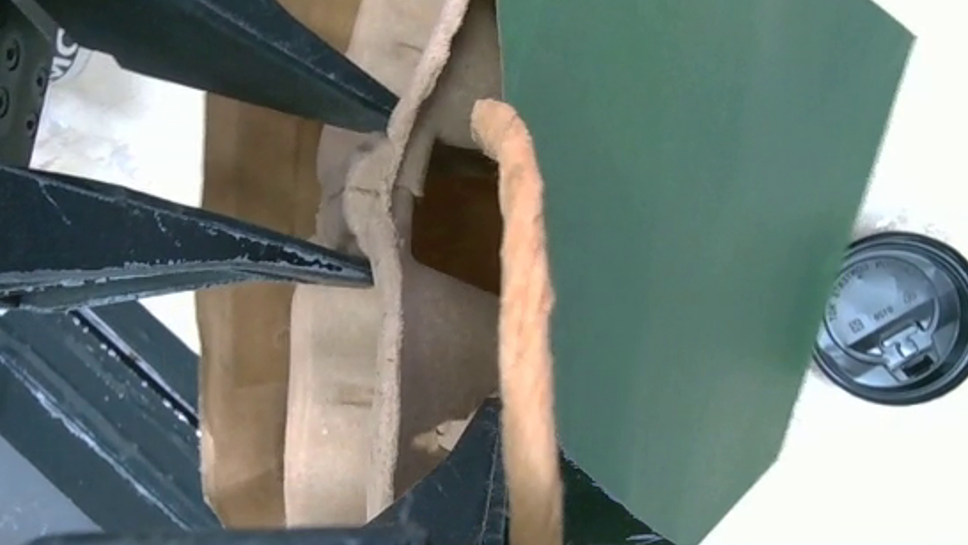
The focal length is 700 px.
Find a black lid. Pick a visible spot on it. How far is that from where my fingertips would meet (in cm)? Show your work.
Where the fingertips would meet: pixel (514, 414), depth ≈ 14.9 cm
Black lid: pixel (903, 336), depth ≈ 38.5 cm
Ahead = object depth - fingertip depth = 38.5 - 14.9 = 23.6 cm
Right of the fingertips ≈ 21.4 cm
Down from the fingertips ≈ -1.5 cm
Distance = √(ahead² + right² + down²) = √(23.6² + 21.4² + (-1.5)²) = 31.9 cm
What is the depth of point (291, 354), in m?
0.210
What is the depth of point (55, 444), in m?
0.500
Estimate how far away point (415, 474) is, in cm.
14.0
